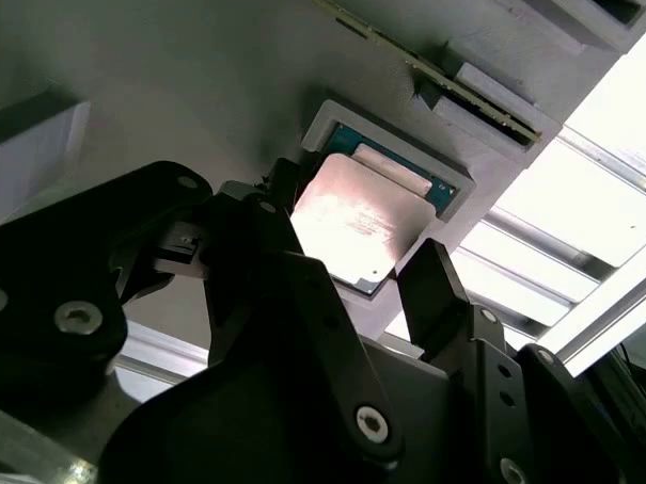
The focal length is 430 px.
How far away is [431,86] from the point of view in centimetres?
12.4

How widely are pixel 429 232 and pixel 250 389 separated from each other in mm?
113

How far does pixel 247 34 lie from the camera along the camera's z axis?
0.421ft

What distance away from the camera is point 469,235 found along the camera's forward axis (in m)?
0.172

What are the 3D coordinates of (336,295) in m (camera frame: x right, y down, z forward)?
(0.003, 0.011, 0.089)

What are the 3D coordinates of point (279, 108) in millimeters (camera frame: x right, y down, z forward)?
(-14, -44, 141)

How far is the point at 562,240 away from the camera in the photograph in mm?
174

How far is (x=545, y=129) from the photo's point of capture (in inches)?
4.63

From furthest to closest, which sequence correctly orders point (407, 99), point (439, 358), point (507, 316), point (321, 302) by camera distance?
1. point (507, 316)
2. point (407, 99)
3. point (439, 358)
4. point (321, 302)

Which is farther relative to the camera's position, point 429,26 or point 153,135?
point 153,135

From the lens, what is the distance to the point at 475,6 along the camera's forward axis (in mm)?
122

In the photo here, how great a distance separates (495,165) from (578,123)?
0.105 feet

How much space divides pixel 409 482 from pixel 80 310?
0.056 m

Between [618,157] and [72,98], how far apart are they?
0.193 meters

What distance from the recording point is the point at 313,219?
0.478 feet

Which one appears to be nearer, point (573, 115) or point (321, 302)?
point (321, 302)

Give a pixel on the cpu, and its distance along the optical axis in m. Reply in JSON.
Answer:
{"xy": [356, 215], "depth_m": 0.144}

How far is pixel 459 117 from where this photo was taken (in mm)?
117
